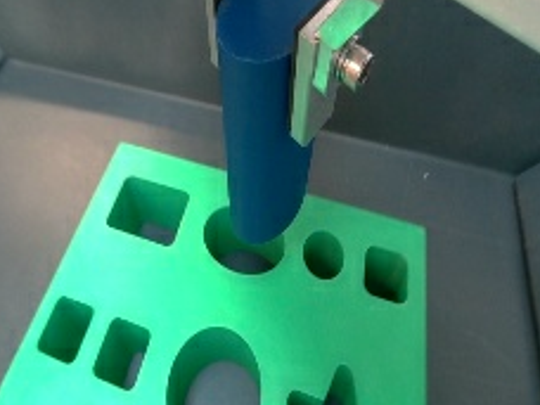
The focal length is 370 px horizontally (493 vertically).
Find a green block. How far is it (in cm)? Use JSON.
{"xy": [339, 309], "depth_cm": 22.3}
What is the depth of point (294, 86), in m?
0.12
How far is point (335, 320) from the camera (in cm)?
21.9
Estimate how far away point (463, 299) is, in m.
0.27
